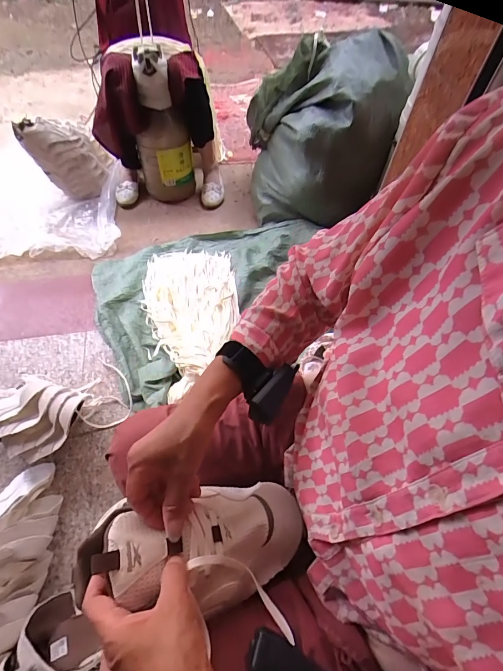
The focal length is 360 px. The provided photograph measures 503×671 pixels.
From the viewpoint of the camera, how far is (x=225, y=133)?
200.0cm

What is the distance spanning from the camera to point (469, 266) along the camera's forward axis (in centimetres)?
21.4

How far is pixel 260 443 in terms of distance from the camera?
452 millimetres

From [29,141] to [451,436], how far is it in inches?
60.62

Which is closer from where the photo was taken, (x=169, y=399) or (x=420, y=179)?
(x=420, y=179)

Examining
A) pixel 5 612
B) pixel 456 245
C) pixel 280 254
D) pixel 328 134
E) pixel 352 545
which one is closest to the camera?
pixel 456 245

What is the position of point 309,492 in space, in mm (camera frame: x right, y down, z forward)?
(59, 160, 361)

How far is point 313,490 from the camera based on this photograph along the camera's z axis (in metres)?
0.359

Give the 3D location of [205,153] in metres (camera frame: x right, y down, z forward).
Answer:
(-0.222, -0.886, 1.725)

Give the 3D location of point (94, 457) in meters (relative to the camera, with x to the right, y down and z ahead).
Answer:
(-0.370, 0.287, 0.836)

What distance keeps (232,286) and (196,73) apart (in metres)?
0.851

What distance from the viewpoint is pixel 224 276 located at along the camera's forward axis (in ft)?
3.596

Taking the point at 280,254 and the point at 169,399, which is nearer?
the point at 169,399

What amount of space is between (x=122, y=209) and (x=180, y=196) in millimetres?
248

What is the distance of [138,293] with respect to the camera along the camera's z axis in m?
1.107

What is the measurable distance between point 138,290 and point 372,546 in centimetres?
100.3

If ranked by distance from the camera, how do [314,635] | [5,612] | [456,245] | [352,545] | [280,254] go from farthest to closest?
[280,254], [5,612], [314,635], [352,545], [456,245]

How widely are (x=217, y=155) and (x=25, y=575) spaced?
5.973 feet

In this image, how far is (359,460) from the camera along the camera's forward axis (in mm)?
277

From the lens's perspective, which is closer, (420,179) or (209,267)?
(420,179)

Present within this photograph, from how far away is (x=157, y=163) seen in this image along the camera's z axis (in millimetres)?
1390

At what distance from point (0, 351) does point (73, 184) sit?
801mm

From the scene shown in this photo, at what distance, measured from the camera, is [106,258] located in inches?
49.17
